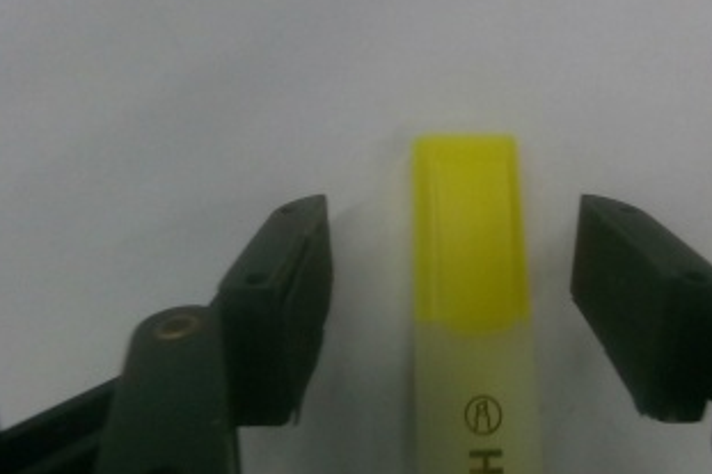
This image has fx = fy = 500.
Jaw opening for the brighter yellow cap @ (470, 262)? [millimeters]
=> Around 22 millimeters, I'd say.
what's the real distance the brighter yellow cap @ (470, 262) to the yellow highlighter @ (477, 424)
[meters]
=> About 0.031 meters, straight-line.
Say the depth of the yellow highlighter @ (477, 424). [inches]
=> Roughly 3.7 inches from the viewpoint.
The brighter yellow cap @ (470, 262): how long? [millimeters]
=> Approximately 41 millimeters.
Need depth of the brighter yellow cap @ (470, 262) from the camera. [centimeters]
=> Somewhere near 10.2 centimeters.
